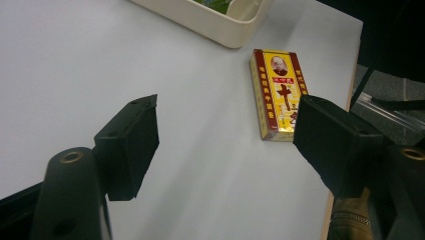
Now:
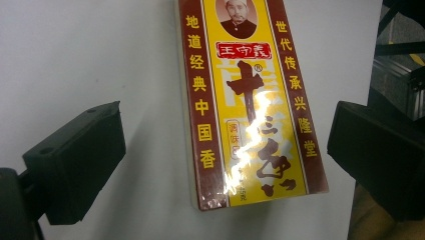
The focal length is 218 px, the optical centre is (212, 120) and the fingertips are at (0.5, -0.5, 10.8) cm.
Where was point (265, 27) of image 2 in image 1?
[291, 72]
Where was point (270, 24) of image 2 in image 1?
[293, 71]
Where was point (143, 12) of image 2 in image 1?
[236, 66]
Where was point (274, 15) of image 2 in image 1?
[295, 67]
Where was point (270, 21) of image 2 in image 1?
[293, 70]
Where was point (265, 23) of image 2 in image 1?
[291, 70]
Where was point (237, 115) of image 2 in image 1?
[281, 102]
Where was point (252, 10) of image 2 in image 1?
[285, 65]
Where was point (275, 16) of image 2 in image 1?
[295, 68]
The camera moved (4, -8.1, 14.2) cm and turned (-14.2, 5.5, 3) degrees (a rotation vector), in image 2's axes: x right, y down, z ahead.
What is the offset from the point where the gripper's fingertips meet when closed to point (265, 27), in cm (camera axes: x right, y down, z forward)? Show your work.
In image 1: (291, 72)
Lens distortion: small
With the camera's turn undone = (291, 72) rotated by (14.2, -5.5, -3) degrees = (270, 9)
Shift in y = 9 - 27 = -18 px
Pixels from centre = 9 - 120 = -111 px
Depth = (focal length × move down - pixels from centre × move ahead) / shift = (218 × (-8.1) - (-111) × 14.2) / (-18) = (-1765.8 - (-1576.2)) / (-18) = -189.6 / (-18) = 10.5 cm
Right of the camera = (x - centre x) × depth / focal length = (265 - 212) × 10.5 / 218 = 2.6 cm
Down from the camera = (y - centre y) × depth / focal length = (27 - 120) × 10.5 / 218 = -4.5 cm
Offset = (right, down, depth) - fingertips = (2.6, -4.5, 10.5) - (0.5, -0.5, 10.8) = (2.1, -4.0, -0.3) cm
Between the fingers? no
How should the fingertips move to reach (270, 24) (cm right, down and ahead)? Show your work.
In image 1: (293, 71)
Lens distortion: small
With the camera's turn undone = (293, 71) rotated by (14.2, -5.5, -3) degrees = (272, 8)
Shift in y = 8 - 24 = -16 px
Pixels from centre = 8 - 120 = -112 px
Depth = (focal length × move down - pixels from centre × move ahead) / shift = (218 × (-8.1) - (-112) × 14.2) / (-16) = (-1765.8 - (-1590.4)) / (-16) = -175.4 / (-16) = 11.0 cm
Right of the camera = (x - centre x) × depth / focal length = (270 - 212) × 11.0 / 218 = 2.9 cm
Down from the camera = (y - centre y) × depth / focal length = (24 - 120) × 11.0 / 218 = -4.8 cm
Offset = (right, down, depth) - fingertips = (2.9, -4.8, 11.0) - (0.5, -0.5, 10.8) = (2.4, -4.3, 0.2) cm
Between the fingers? no
